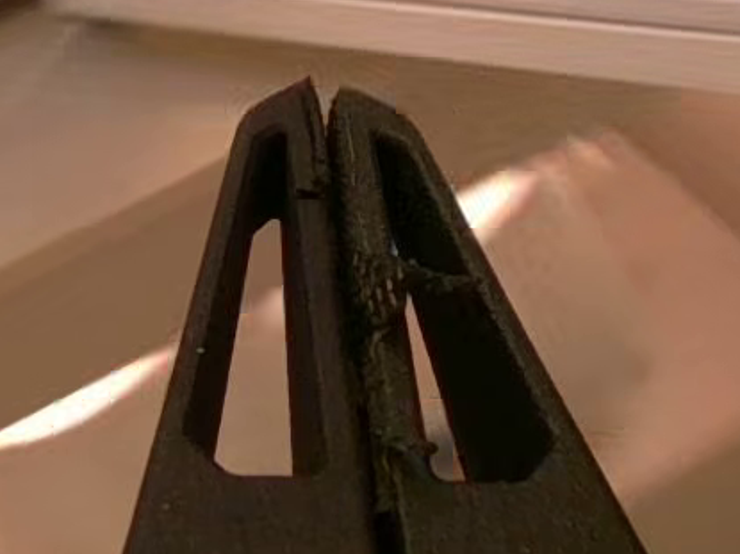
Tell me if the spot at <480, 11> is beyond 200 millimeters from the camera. Yes
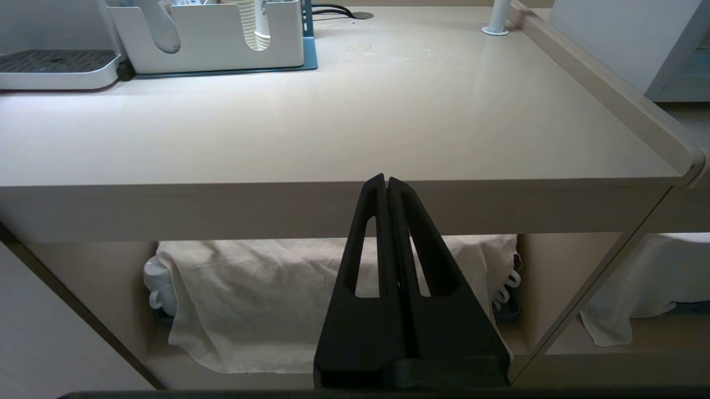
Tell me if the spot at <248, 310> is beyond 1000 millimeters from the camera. No
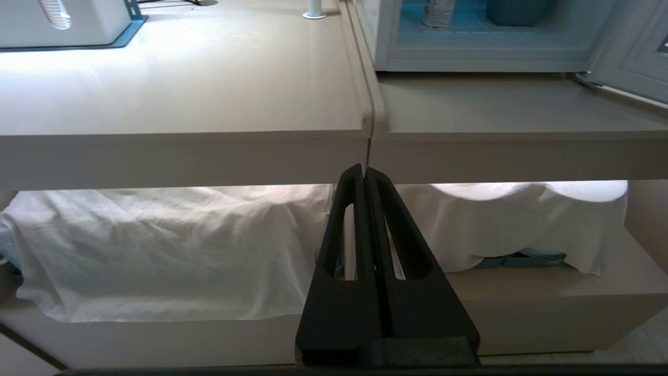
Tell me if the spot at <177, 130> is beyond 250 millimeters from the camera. Yes
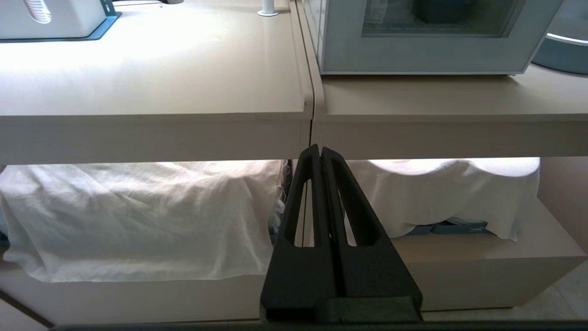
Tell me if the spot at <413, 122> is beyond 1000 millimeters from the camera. No
